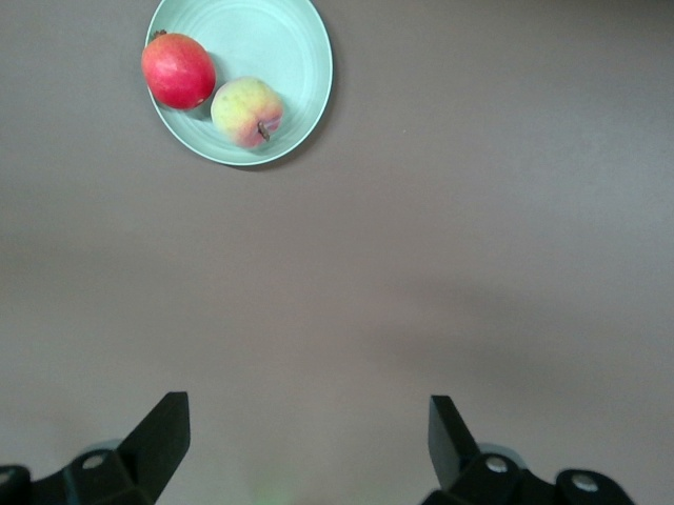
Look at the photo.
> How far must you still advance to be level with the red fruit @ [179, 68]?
The forward offset of the red fruit @ [179, 68] from the gripper's fingertips along the gripper's axis is 12.4 inches.
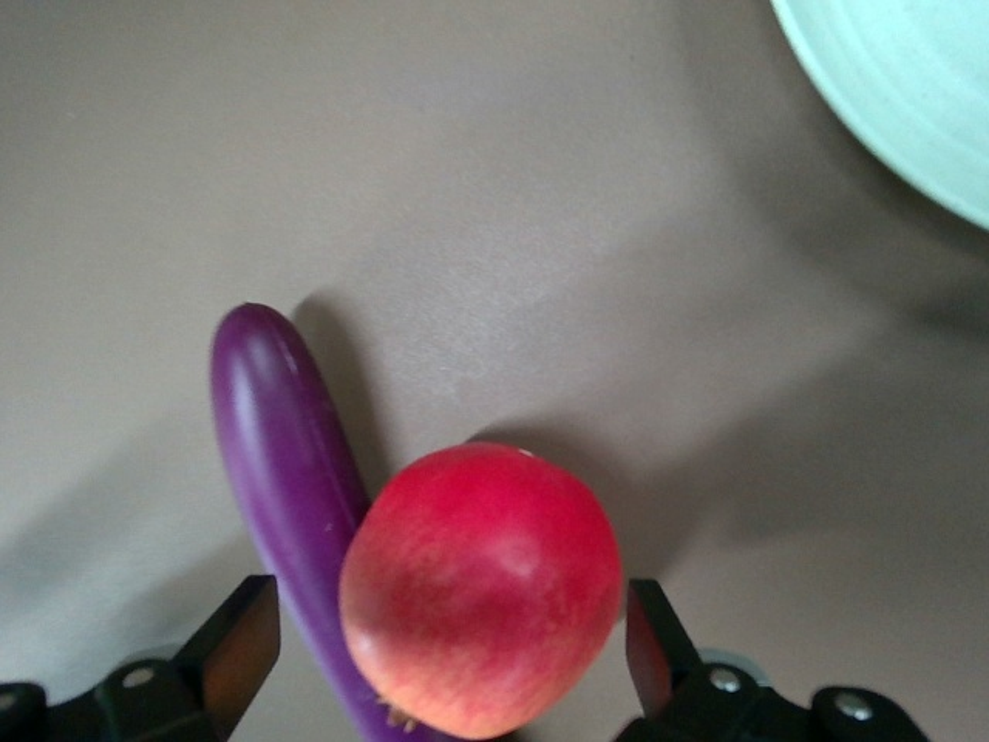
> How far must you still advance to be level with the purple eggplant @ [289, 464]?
The forward offset of the purple eggplant @ [289, 464] from the gripper's fingertips along the gripper's axis is 0.8 inches.
